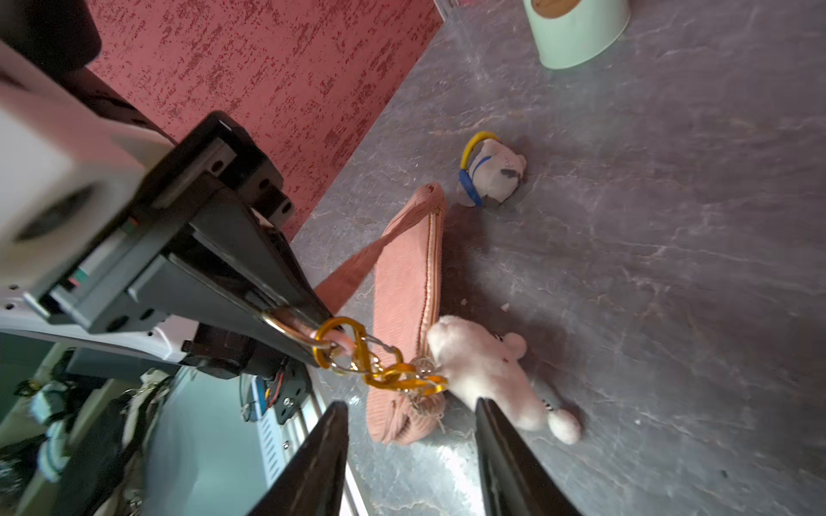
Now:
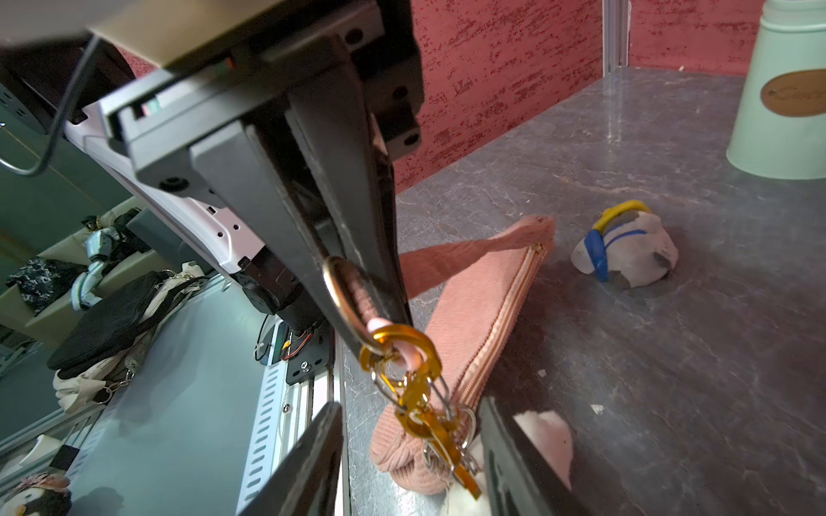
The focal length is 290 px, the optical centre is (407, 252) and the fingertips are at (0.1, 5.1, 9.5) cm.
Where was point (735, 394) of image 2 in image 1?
[582, 247]
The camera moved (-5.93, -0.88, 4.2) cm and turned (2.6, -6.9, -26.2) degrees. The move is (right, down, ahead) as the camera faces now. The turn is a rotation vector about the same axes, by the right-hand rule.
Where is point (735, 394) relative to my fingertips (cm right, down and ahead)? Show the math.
Same point in image 1: (582, 247)
Lens distortion: small
With the camera's turn undone = (582, 247) rotated by (-2.6, 6.9, 26.2) degrees = (613, 353)
Disparity in x = 613 − 735 = -122 px
Pixels from centre = 613 − 407 = 206 px
Depth = (focal length × move right − pixels from centre × move ahead) ÷ disparity = (290 × (-5.93) − 206 × 4.2) ÷ (-122) = (-1719.7 − 865.2) ÷ (-122) = -2584.9 ÷ (-122) = 21.2 cm
Right of the camera ≈ 24.0 cm
Down from the camera ≈ 9.7 cm
Offset = (right, down, depth) − fingertips = (24.0, 9.7, 21.2) − (0.1, 5.1, 9.5) = (23.9, 4.6, 11.7) cm
Is that point where the fingertips would close? no
